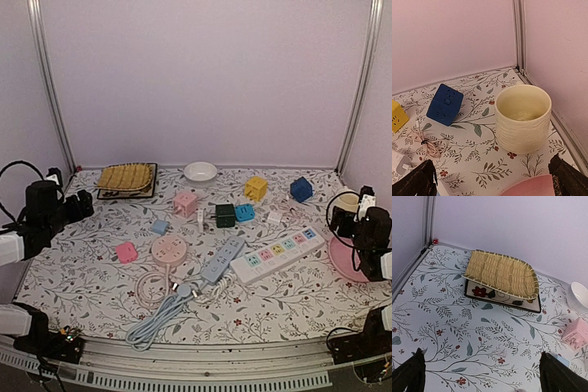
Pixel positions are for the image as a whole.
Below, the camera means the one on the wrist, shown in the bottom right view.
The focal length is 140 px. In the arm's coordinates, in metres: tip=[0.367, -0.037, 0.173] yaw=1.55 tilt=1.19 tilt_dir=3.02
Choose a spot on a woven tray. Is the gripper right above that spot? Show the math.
Woven tray: pixel (502, 273)
Going straight down, the gripper lands at: (459, 380)
Offset right in the image ≈ 0.096 m
Offset up in the image ≈ 0.290 m
Image right, in the arm's axes = (cos(yaw), sin(yaw)) = (cos(1.55), sin(1.55)) = (0.021, 1.000)
Image up, in the arm's axes = (-sin(yaw), cos(yaw)) = (-1.000, 0.021)
Move = offset right · image right + offset up · image up = 0.096 · (0.021, 1.000) + 0.290 · (-1.000, 0.021) = (-0.288, 0.102) m
Goal = tip + move = (0.367, -0.037) + (-0.288, 0.102) = (0.079, 0.065) m
Distance to move = √((-0.288)² + 0.102²) = 0.306 m
Lined up (within 0.02 m)? 0.306 ≥ 0.02, so no
